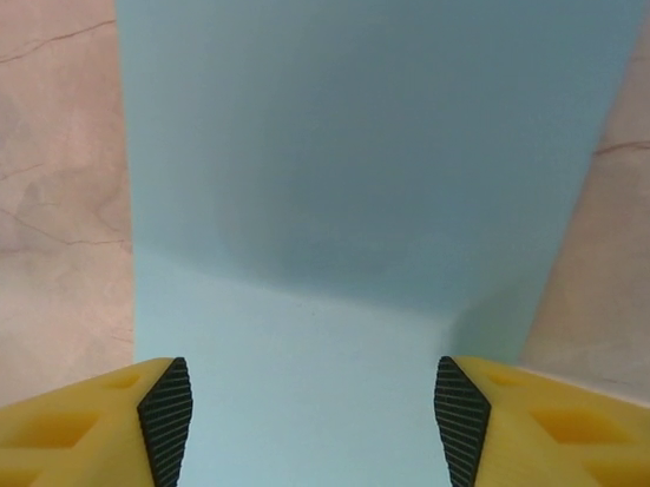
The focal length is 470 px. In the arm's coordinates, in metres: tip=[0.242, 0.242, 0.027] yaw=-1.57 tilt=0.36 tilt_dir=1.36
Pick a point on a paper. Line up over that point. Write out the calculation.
Paper: at (381, 133)
Going straight down, the gripper lands at: (339, 326)
Offset right in the image ≈ 0.008 m
Offset up in the image ≈ 0.047 m
Image right, in the arm's axes = (cos(yaw), sin(yaw)) = (cos(-1.57), sin(-1.57)) = (0.001, -1.000)
Image up, in the arm's axes = (-sin(yaw), cos(yaw)) = (1.000, 0.001)
Move = offset right × image right + offset up × image up = 0.008 × (0.001, -1.000) + 0.047 × (1.000, 0.001) = (0.047, -0.008) m
New position = tip + move = (0.242, 0.242) + (0.047, -0.008) = (0.289, 0.234) m
Length of the move = √(0.047² + (-0.008)²) = 0.048 m
Already lined up (within 0.02 m)? 0.048 ≥ 0.02, so no
